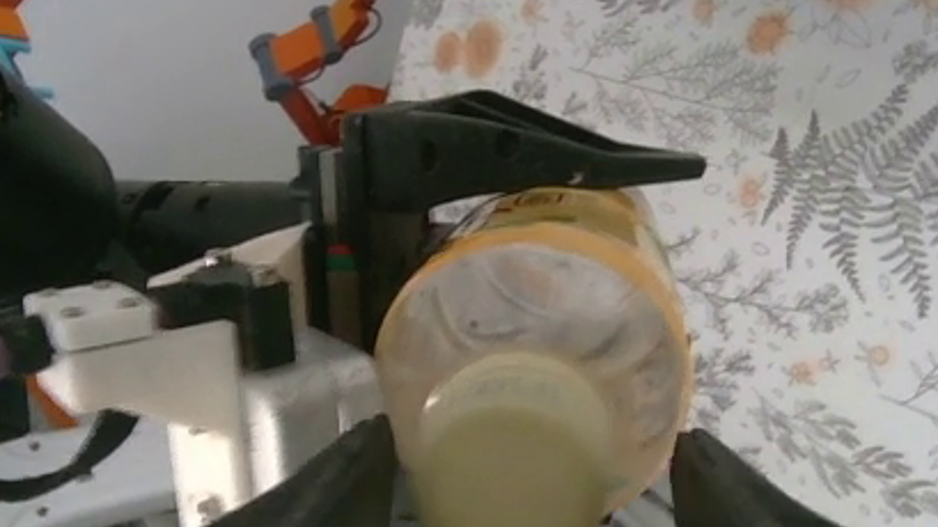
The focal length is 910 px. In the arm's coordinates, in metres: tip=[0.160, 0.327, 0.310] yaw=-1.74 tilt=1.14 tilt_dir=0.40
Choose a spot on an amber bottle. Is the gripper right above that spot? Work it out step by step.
Amber bottle: at (572, 294)
Spot straight below the gripper: (530, 439)
Offset right in the image ~ -0.001 m
Offset up in the image ~ 0.024 m
Image right, in the arm's axes = (cos(yaw), sin(yaw)) = (cos(-1.74), sin(-1.74)) = (-0.168, -0.986)
Image up, in the arm's axes = (-sin(yaw), cos(yaw)) = (0.986, -0.168)
Move = offset right * image right + offset up * image up = -0.001 * (-0.168, -0.986) + 0.024 * (0.986, -0.168) = (0.024, -0.003) m
New position = tip + move = (0.160, 0.327) + (0.024, -0.003) = (0.184, 0.324) m
Length of the move = sqrt(0.024**2 + (-0.003)**2) = 0.024 m
Lined up (within 0.02 m)? 0.024 >= 0.02, so no
